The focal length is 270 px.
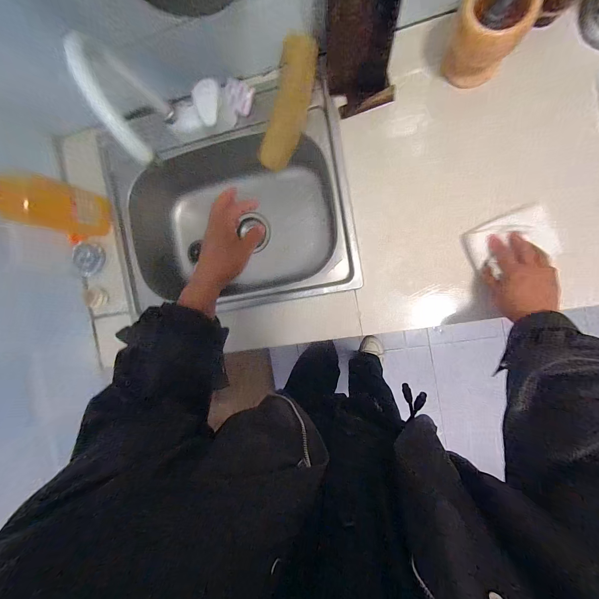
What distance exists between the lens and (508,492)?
0.266 m

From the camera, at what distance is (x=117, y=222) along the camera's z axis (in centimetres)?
62.9

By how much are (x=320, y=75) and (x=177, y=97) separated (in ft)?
0.905

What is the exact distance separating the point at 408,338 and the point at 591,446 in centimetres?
103.0

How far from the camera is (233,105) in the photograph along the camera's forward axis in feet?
1.825

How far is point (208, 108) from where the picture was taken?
18.91 inches

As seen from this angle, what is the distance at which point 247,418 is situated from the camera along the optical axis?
0.992 feet

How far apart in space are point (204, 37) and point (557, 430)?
0.787 metres

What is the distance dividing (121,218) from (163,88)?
0.287m

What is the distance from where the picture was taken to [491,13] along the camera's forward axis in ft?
1.286

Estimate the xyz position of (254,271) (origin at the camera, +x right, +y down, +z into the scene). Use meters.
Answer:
(-0.117, -0.073, 0.710)

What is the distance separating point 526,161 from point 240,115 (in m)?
0.570

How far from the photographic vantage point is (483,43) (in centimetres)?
40.3

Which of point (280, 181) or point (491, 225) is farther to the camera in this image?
point (280, 181)

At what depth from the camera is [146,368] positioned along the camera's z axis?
0.312 meters

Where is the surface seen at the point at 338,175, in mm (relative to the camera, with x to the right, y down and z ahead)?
(75, -242, 533)

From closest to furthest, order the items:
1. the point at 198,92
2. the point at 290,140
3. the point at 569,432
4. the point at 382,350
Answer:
the point at 569,432 < the point at 198,92 < the point at 290,140 < the point at 382,350

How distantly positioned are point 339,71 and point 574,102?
40.3cm

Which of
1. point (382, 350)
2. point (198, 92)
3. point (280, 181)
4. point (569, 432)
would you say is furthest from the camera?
point (382, 350)

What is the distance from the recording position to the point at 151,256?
2.250 ft

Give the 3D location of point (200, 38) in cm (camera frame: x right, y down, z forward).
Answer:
(-17.8, -47.1, 49.4)

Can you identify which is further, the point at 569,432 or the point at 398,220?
the point at 398,220

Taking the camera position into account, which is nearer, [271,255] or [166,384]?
[166,384]
